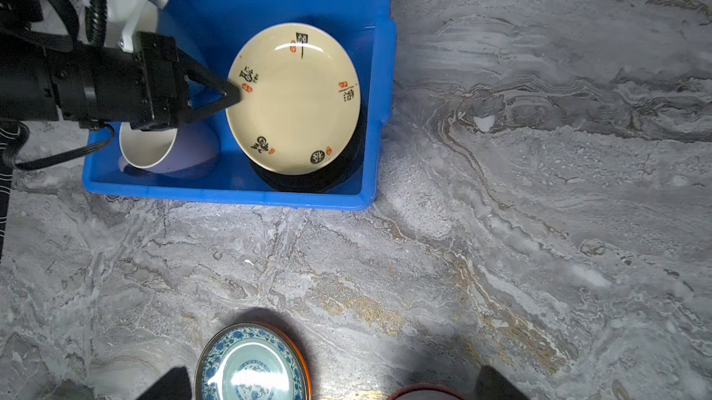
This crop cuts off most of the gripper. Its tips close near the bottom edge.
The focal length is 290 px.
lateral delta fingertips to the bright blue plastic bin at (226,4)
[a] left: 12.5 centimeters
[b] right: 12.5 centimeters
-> a
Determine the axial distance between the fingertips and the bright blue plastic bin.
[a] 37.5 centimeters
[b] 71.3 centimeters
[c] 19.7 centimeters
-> a
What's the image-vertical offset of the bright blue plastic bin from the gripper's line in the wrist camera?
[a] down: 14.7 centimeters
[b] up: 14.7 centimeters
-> b
